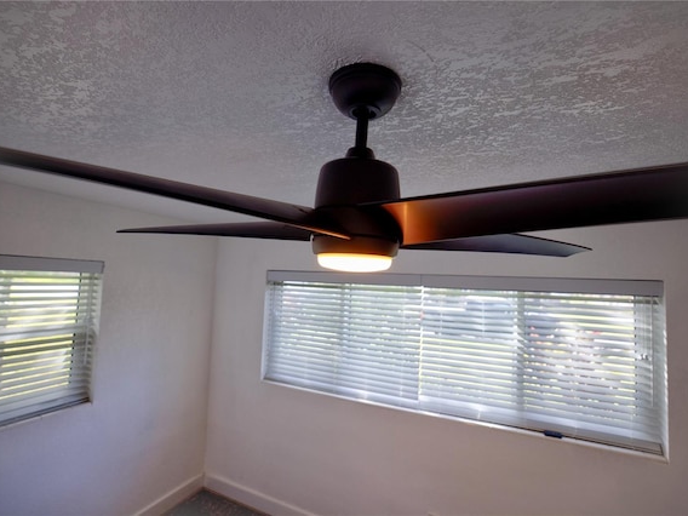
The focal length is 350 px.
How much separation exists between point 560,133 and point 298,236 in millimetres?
785

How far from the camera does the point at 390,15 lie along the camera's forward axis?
22.8 inches

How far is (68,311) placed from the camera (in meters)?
2.12

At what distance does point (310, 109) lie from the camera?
0.89 m

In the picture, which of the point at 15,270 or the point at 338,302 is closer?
the point at 15,270

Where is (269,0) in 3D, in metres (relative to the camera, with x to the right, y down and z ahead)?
(-0.12, -0.40, 0.56)

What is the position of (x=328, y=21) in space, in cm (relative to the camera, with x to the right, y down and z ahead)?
(-2, -40, 60)

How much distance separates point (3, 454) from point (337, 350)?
183cm

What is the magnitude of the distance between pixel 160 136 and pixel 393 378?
1894 millimetres

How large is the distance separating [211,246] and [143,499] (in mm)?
1821

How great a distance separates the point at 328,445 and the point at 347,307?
0.94 meters

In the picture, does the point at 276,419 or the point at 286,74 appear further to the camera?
the point at 276,419

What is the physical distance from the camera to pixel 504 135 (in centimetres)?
100

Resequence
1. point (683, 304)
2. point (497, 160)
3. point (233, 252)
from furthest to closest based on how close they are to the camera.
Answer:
point (233, 252) → point (683, 304) → point (497, 160)

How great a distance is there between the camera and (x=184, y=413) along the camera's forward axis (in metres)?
2.75

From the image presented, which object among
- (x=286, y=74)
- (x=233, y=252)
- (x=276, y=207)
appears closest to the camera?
(x=276, y=207)

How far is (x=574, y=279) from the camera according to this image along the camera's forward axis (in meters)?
1.82

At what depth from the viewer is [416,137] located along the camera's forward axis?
1031 mm

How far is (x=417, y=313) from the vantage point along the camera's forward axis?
226 centimetres

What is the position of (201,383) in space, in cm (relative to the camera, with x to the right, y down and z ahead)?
(-114, 101, 289)

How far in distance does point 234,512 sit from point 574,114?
3.13 meters

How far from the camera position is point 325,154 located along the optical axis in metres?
1.19

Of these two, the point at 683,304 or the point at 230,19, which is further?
the point at 683,304
